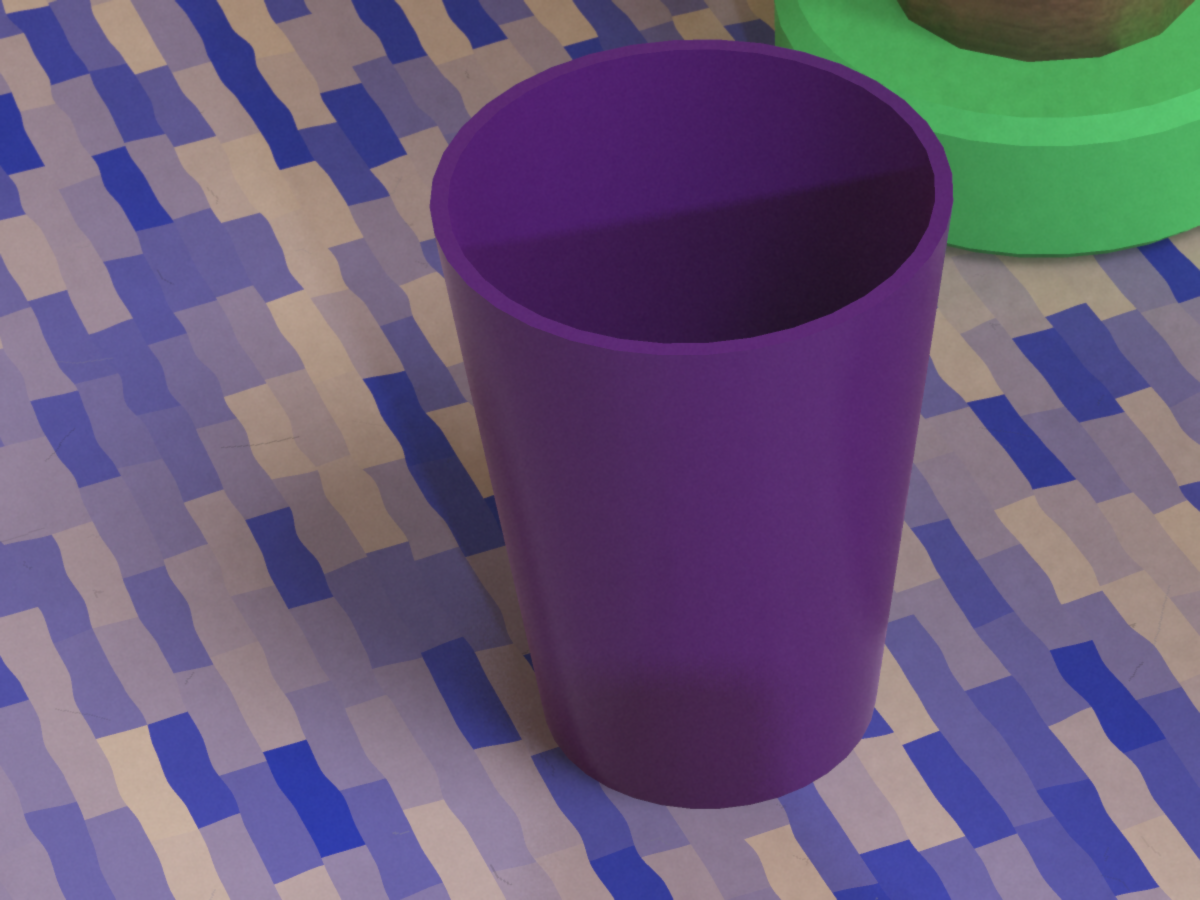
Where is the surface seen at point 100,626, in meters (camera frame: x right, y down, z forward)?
(-0.093, 0.033, 0.845)

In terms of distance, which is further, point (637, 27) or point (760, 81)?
point (637, 27)

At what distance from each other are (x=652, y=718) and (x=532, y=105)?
0.354 ft

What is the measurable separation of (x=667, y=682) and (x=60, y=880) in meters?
0.113

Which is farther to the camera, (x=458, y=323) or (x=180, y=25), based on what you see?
(x=180, y=25)

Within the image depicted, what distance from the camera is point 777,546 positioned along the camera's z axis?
755 mm

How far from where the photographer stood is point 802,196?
792 millimetres

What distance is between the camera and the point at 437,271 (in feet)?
3.030

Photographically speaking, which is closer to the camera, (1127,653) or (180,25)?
(1127,653)

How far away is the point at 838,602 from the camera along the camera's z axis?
774mm

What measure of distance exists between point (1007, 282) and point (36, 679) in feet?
0.707

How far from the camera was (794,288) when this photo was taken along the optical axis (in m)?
0.803

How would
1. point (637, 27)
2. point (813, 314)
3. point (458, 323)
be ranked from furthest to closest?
point (637, 27) → point (813, 314) → point (458, 323)

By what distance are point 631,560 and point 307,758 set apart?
0.298 feet

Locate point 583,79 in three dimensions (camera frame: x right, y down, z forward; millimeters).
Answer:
(-3, -64, 781)

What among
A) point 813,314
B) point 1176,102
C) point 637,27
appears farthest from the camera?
point 637,27

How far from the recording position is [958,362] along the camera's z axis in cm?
89.4

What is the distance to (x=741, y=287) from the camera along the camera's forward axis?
2.650 feet

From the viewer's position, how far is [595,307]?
0.806 metres

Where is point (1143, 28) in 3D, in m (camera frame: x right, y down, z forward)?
(0.109, -0.085, 0.913)

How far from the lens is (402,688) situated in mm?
829

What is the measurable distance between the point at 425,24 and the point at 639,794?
0.247 m

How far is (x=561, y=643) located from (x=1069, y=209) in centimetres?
17.6
